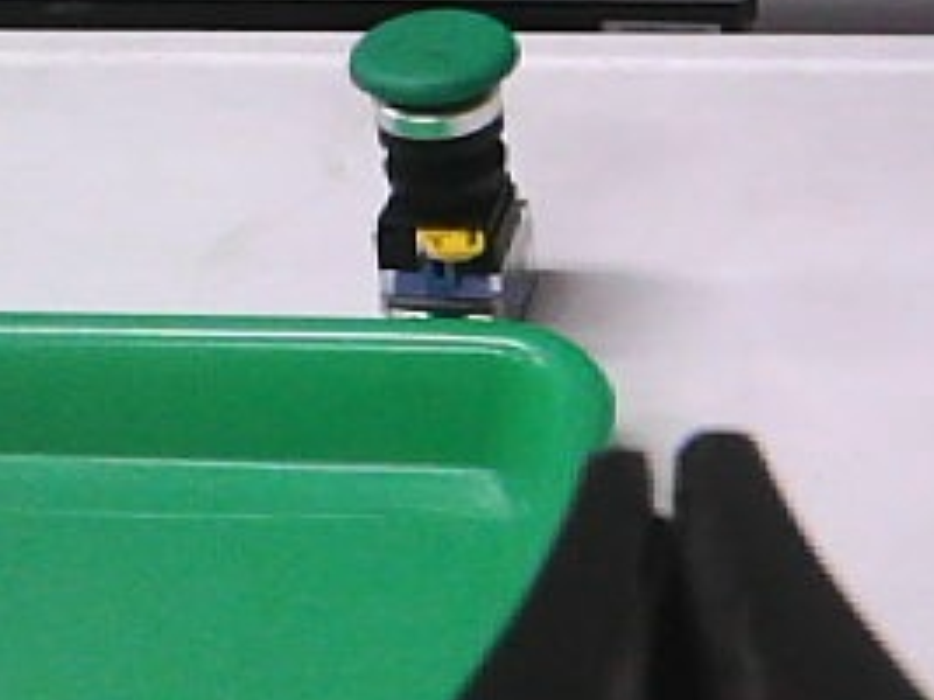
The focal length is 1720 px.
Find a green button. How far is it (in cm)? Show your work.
Pixel: (435, 57)
Edge pixels: (351, 61), (515, 61)
Size in pixels = 515 - 351 = 164 px
Actual size ≈ 3.6 cm
Depth = focal length * actual size / size in pixels = 1720 * 3.6 / 164 = 37.8 cm
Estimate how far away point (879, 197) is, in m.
0.467
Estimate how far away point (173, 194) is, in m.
0.484
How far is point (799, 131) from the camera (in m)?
0.498
